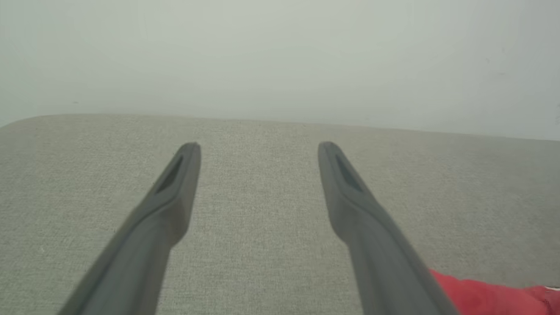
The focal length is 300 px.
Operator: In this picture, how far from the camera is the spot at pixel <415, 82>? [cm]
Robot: 64.4cm.
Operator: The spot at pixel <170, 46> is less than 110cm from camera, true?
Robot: Yes.
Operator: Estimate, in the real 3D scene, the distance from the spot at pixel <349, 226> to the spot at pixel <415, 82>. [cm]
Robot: 65.3cm.
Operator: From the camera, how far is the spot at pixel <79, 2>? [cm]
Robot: 50.2cm.
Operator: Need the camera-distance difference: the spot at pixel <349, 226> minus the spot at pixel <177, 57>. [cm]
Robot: -49.3cm.
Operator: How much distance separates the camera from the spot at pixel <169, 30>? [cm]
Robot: 54.3cm.
